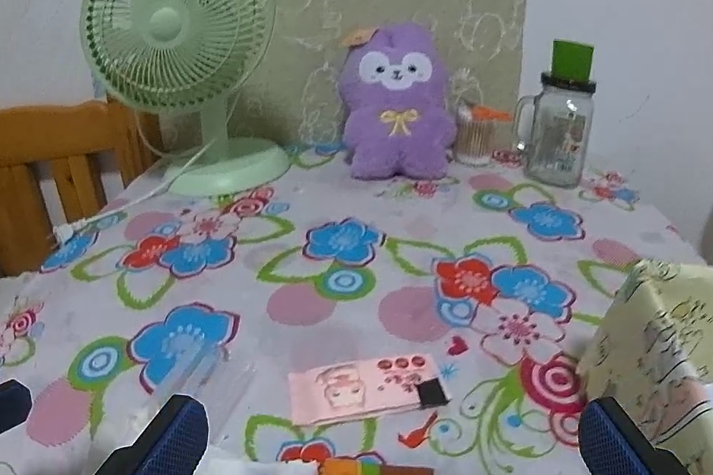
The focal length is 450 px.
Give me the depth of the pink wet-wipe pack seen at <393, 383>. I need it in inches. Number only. 10.3
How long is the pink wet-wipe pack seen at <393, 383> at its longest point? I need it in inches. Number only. 3.6
